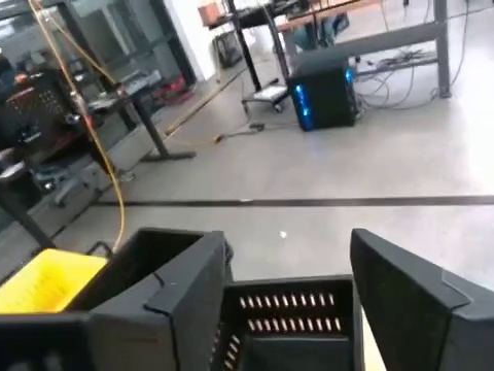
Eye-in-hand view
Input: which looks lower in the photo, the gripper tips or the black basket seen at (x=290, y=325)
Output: In the photo, the black basket seen at (x=290, y=325) appears lower than the gripper tips.
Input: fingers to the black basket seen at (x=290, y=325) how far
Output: Roughly 7.0 inches.
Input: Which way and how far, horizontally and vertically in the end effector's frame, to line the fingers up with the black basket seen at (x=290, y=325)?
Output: The gripper should go 0.5 inches to the right and 5.4 inches down.
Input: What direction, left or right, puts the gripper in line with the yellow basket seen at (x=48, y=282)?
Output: Left for the yellow basket seen at (x=48, y=282).
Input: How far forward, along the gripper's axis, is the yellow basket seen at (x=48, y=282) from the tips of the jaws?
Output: I'd say 8.2 inches.
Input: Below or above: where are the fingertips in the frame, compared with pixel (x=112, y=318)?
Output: In the frame, the fingertips are above pixel (x=112, y=318).
